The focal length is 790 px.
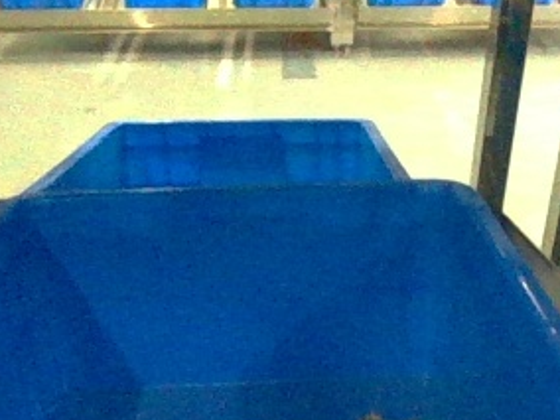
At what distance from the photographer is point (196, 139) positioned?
100.4cm

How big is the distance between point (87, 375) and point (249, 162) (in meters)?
0.458

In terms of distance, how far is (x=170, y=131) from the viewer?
0.998 meters

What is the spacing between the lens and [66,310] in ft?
1.897

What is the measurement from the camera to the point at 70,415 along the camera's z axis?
1.877 ft

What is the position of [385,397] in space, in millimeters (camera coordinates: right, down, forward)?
(79, 142, 587)

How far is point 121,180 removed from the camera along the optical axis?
94.1 cm

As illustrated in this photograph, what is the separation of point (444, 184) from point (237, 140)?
18.71 inches

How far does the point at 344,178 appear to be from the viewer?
99.6 centimetres

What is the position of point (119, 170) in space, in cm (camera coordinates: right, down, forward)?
(-18.8, -4.5, 94.8)

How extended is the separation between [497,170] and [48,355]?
2.039 ft

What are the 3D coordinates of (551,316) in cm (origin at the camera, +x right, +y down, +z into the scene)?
(13.2, 5.2, 37.8)

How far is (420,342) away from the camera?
600 millimetres

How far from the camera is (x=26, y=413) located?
51.9 cm

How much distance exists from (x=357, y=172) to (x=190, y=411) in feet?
1.460

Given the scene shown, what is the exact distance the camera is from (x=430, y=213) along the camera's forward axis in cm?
56.6
